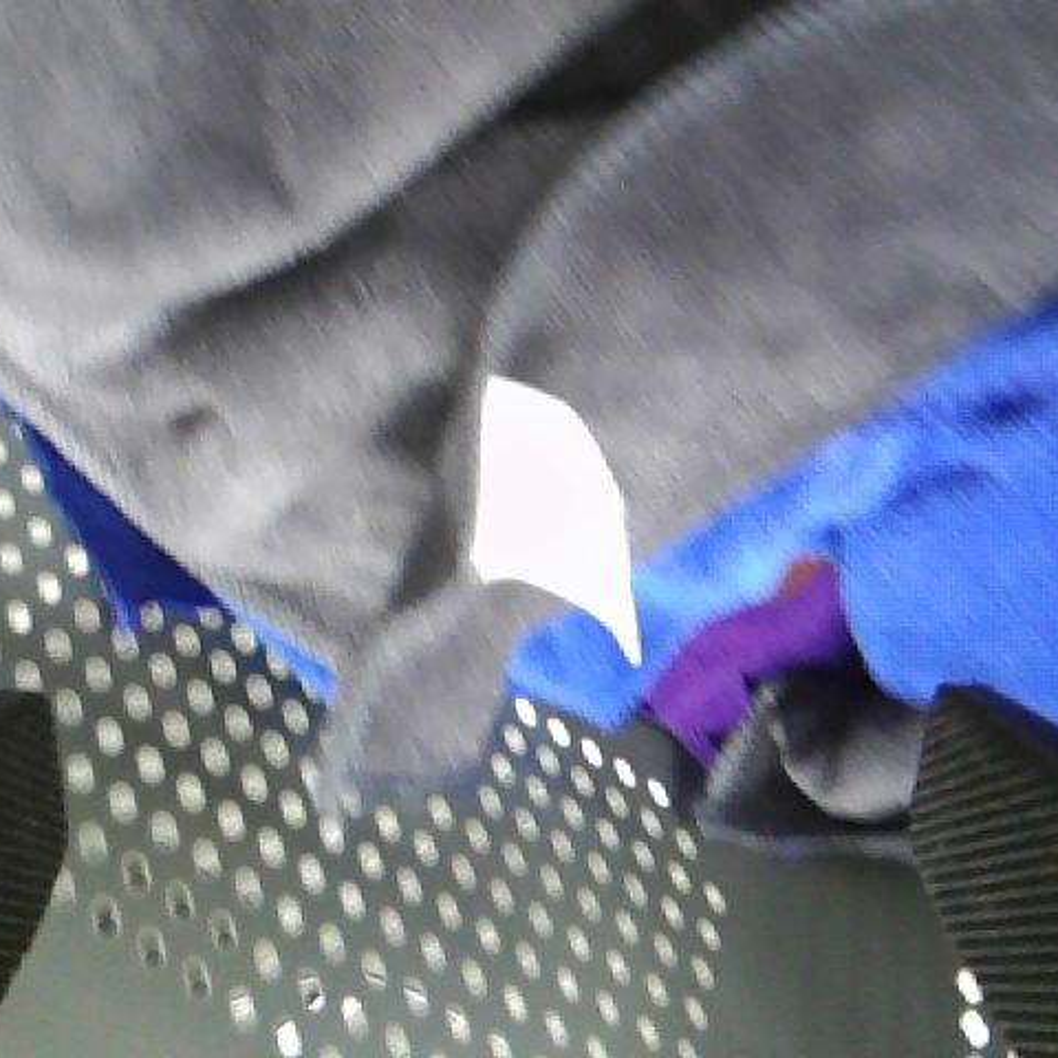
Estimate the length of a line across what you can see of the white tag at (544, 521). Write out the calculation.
Actual size ≈ 2.4 cm
Edge pixels: (471, 529), (625, 513)
Size in pixels = √((625 − 471)² + (529 − 513)²) = 155 px
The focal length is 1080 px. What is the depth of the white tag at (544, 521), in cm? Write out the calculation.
Distance from the camera = focal length × actual size ÷ size in pixels = 1080 × 2.4 ÷ 155 = 16.7 cm
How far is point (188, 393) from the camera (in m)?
0.189
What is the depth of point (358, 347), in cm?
17.4
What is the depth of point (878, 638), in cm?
21.7
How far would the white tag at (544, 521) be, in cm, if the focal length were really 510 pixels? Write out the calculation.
Distance from the camera = focal length × actual size ÷ size in pixels = 510 × 2.4 ÷ 155 = 7.9 cm
